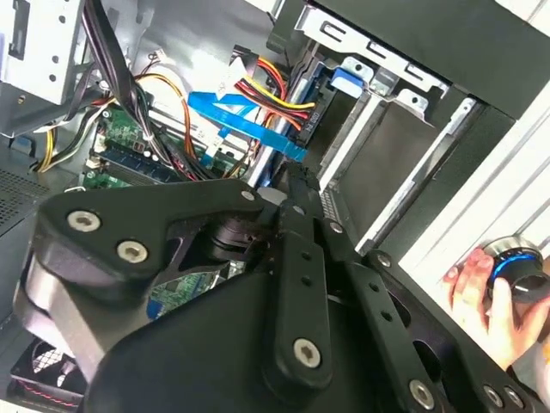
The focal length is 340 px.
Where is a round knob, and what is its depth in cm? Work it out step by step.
Location: (516, 268)
Opposite edges: (509, 236), (522, 303)
Apparent span = sqrt((522 - 509)**2 + (303 - 236)**2) = 68 px
Actual span ~ 7.7 cm
Depth = focal length * actual span / apparent span = 340 * 7.7 / 68 = 38.5 cm
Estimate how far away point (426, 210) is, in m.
0.20
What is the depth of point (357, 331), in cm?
8.3
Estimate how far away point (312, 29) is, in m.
0.16
